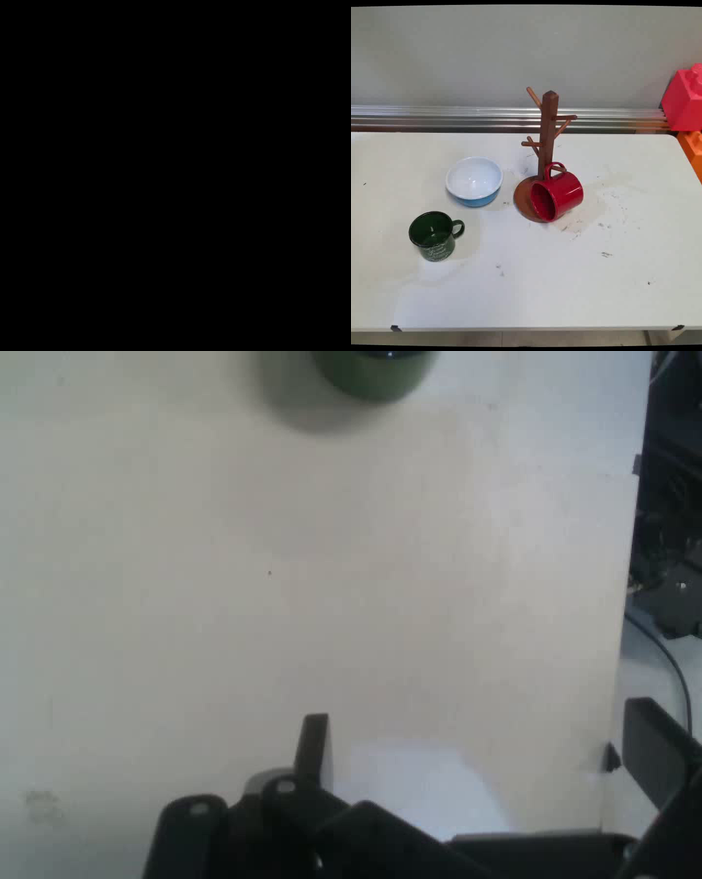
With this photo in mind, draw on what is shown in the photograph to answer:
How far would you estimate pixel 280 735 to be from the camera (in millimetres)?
387

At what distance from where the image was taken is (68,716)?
1.237ft

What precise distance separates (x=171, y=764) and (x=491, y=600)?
0.211m

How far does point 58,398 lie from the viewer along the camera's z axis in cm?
38.5

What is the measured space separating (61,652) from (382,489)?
0.207 meters

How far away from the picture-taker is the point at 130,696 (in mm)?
381

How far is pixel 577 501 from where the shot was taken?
410mm

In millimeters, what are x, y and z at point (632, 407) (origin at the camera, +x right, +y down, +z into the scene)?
(174, -128, 417)

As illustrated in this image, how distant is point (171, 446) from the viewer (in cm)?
39.0

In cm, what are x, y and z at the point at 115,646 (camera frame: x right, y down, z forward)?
(-13.5, 1.8, 38.1)

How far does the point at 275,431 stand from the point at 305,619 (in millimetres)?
114

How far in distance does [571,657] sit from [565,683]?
1.6 cm

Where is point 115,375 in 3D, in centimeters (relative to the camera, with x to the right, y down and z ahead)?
(-13.7, -13.8, 38.8)

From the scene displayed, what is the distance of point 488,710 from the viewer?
1.309 ft

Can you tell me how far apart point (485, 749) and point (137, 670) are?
209 millimetres

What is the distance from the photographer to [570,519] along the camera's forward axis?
0.409m

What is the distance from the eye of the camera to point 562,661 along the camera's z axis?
15.92 inches

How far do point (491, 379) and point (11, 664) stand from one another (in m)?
0.327
